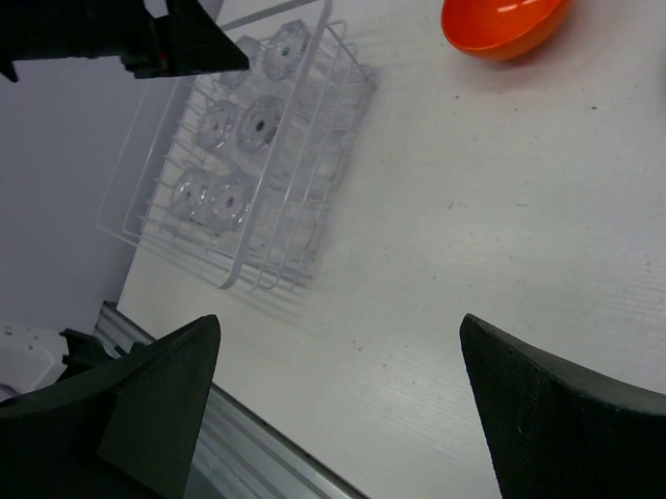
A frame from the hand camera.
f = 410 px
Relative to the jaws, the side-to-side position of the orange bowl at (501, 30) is 14 cm to the right.
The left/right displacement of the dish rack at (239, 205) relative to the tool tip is 10 cm to the left.
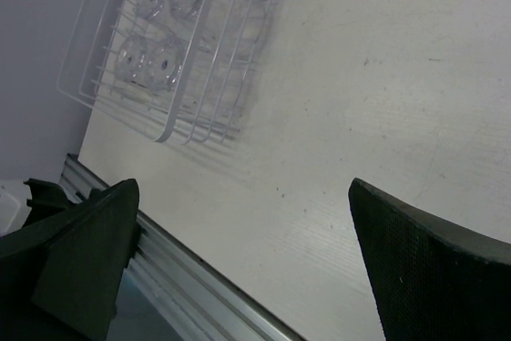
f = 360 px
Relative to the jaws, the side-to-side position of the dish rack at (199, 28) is 4 cm to the left.
